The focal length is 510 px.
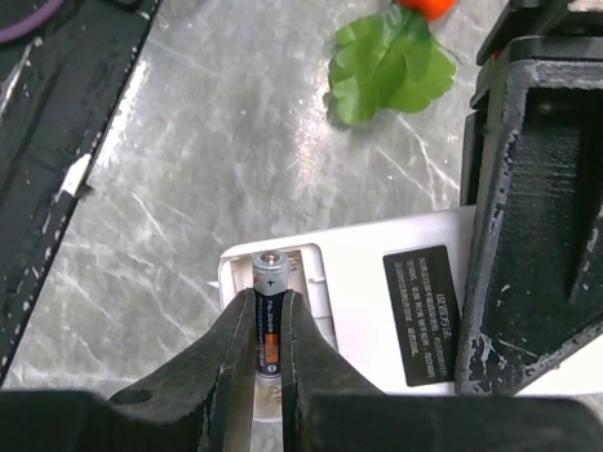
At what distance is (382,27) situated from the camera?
374 mm

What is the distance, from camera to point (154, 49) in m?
0.356

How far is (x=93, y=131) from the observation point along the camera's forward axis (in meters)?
0.344

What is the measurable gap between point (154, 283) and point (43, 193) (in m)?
0.095

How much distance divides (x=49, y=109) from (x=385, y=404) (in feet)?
1.187

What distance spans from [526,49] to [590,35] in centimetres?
1.2

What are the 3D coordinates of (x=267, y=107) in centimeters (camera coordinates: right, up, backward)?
(-2.5, 8.7, -37.6)

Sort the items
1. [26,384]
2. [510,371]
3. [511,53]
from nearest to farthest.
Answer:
1. [511,53]
2. [510,371]
3. [26,384]

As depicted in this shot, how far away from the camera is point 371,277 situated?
0.454 feet

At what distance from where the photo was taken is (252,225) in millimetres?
372

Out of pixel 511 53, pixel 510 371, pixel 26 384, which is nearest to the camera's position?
pixel 511 53

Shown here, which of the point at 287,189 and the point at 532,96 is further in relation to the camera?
the point at 287,189

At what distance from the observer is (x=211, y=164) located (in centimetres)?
36.5

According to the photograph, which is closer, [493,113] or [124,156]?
[493,113]

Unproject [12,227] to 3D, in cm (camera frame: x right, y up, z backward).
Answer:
(-19.2, -0.1, -32.9)

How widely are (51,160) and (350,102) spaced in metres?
0.213

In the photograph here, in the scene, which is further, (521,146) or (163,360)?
(163,360)

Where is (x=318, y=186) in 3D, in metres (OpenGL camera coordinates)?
(0.012, 0.030, -0.385)

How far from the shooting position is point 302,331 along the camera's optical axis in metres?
0.111

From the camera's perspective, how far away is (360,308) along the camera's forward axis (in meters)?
0.139

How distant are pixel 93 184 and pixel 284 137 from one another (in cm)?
13.9

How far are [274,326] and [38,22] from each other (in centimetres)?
30.4

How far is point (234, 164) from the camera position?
36.9 cm
